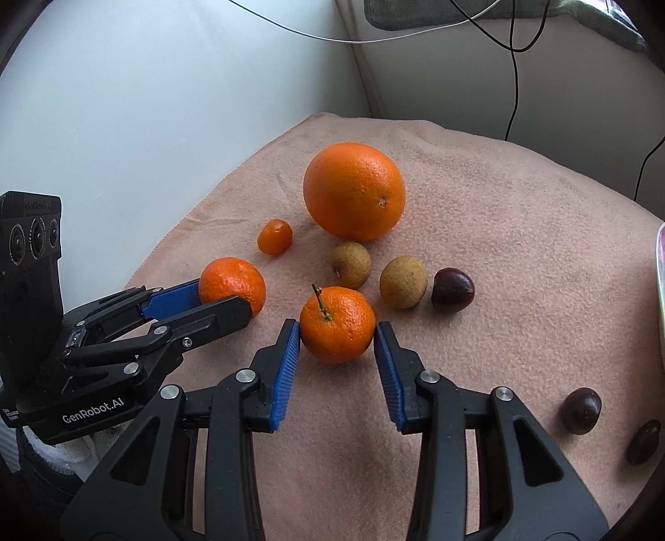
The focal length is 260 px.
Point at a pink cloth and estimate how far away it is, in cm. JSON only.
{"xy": [340, 476], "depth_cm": 9.1}
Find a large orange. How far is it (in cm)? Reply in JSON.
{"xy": [354, 194], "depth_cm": 13.8}
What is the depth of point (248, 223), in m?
0.227
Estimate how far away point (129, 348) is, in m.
0.076
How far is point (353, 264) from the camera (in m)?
0.145
